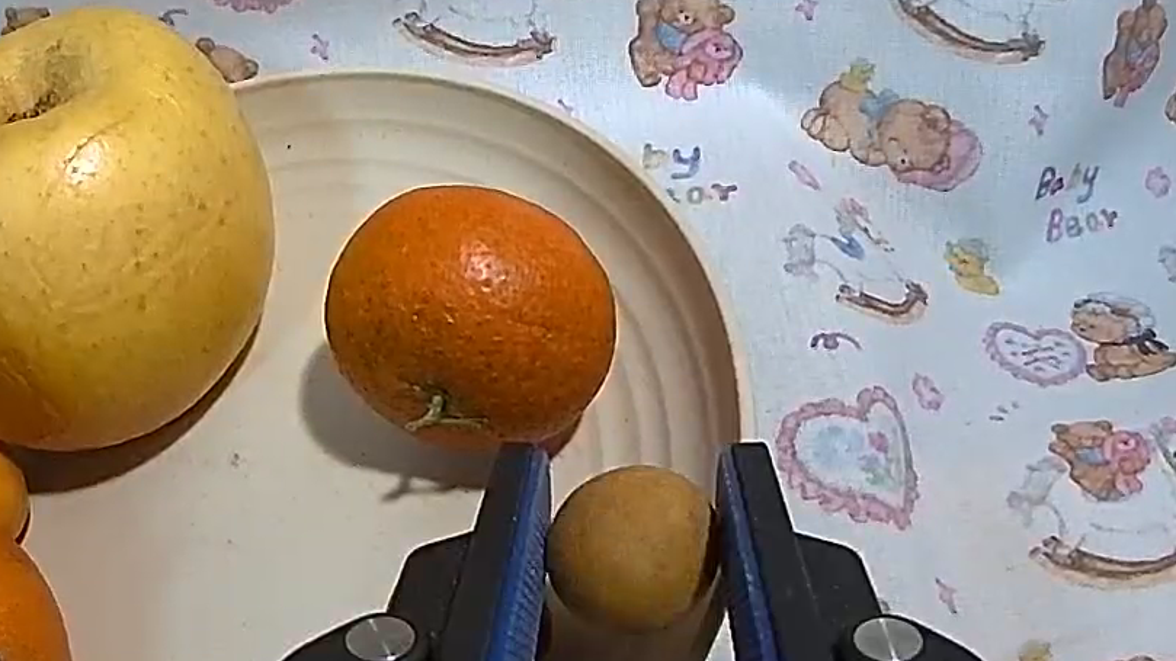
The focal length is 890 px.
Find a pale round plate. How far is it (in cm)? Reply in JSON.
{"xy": [199, 546], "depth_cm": 15.1}
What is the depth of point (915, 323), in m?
0.21
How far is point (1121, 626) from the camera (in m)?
0.14
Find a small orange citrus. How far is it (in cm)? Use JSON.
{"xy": [467, 304], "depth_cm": 13.7}
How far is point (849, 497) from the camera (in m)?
0.16
